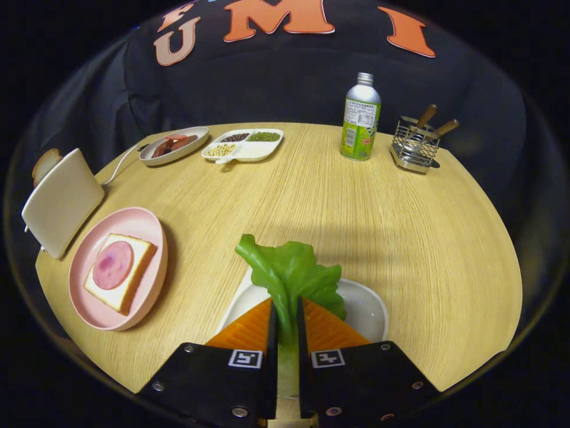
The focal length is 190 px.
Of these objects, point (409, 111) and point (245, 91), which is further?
point (245, 91)

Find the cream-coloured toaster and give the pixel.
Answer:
(62,202)

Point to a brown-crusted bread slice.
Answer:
(46,164)

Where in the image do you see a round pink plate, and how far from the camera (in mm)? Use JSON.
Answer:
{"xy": [141, 222], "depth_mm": 235}

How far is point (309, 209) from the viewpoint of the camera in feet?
0.85

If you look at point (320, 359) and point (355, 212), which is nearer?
point (320, 359)

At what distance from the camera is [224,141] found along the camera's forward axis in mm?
419

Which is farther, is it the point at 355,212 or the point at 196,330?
the point at 355,212

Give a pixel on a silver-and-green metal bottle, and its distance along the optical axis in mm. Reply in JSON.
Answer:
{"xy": [360, 119], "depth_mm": 267}

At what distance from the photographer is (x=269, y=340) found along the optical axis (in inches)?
3.21

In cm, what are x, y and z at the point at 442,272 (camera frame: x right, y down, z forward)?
(19.6, 8.1, 17.3)

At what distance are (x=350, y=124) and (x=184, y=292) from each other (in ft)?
1.20

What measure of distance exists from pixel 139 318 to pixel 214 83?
0.83 m

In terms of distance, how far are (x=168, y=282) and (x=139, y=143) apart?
0.75 m

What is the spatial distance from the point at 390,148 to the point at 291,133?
9.54 inches

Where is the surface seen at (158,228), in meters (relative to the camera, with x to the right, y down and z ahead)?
(-0.168, 0.020, 0.219)

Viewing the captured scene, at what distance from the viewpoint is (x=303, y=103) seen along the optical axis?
0.54 meters

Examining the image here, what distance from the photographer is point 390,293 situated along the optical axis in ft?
0.55

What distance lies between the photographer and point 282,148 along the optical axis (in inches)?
15.46

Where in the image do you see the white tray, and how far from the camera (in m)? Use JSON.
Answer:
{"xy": [366, 309], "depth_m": 0.149}

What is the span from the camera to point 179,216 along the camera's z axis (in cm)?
26.5

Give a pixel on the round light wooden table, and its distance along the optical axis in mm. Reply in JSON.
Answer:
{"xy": [377, 219], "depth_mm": 242}

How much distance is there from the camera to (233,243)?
0.23 meters
